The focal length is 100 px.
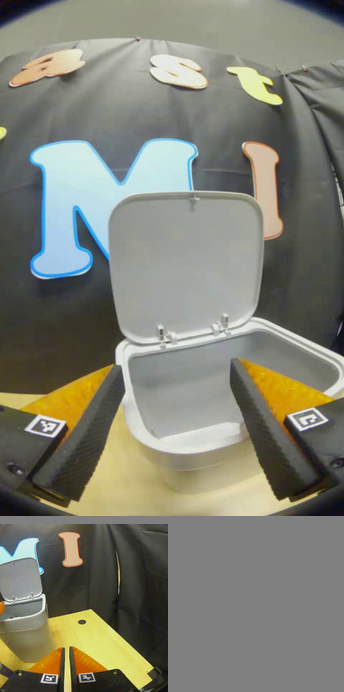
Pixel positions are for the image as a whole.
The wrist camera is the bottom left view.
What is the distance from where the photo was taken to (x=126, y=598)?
0.643 meters

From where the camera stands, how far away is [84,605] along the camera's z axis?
0.760 m

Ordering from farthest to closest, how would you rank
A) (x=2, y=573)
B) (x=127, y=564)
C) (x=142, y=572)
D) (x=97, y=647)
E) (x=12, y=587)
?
(x=127, y=564) > (x=142, y=572) > (x=97, y=647) > (x=12, y=587) > (x=2, y=573)

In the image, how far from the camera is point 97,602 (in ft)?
2.553

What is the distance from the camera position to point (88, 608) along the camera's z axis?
31.34 inches

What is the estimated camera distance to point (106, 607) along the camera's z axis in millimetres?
797

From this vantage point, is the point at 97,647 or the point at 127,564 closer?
the point at 97,647

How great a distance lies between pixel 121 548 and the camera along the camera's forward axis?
1.665 ft

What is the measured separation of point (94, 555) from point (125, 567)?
0.236 metres

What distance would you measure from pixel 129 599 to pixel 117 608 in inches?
7.08

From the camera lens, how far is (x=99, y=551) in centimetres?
58.8

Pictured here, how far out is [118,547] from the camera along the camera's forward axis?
1.697ft

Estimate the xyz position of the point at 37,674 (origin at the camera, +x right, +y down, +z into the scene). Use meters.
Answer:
(-0.036, 0.066, 0.058)

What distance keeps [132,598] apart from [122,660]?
44.5cm

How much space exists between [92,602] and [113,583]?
24.0 centimetres

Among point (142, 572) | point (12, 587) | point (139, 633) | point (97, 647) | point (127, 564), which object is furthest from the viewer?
point (139, 633)

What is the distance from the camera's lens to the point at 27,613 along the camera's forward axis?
0.398 metres

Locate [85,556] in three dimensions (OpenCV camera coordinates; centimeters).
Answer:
(2.6, -40.1, 58.2)

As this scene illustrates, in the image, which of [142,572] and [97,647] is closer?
[97,647]

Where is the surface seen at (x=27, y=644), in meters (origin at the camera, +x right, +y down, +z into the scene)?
(-0.183, 0.144, 0.266)

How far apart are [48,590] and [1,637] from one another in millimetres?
440

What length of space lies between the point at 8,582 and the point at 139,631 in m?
0.845

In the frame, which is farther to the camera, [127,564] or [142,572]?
[127,564]
